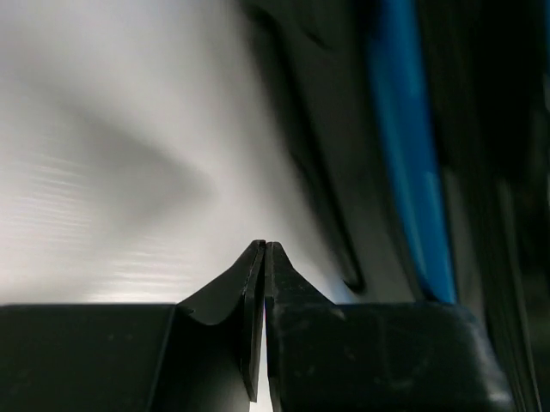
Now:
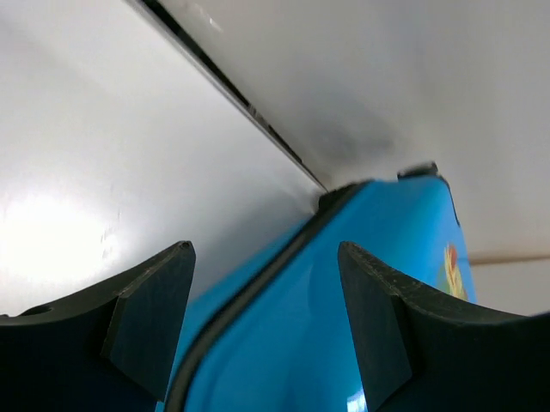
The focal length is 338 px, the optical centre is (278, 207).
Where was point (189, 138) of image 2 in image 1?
out of view
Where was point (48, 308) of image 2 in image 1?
on the gripper
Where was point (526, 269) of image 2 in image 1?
out of view
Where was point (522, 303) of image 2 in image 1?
out of view
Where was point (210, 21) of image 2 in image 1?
out of view
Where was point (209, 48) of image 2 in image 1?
out of view
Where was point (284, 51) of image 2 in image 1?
out of view
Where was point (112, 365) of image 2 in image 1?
on the gripper
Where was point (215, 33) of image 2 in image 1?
out of view
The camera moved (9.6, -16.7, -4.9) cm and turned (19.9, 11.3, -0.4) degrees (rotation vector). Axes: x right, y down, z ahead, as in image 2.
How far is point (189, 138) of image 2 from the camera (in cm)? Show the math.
Match in image 1: out of view, so can't triangulate
Estimated depth ≈ 36.9 cm
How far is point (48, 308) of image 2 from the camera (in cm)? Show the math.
Match in image 1: it moves with the camera, so can't triangulate
Estimated depth ≈ 7.5 cm
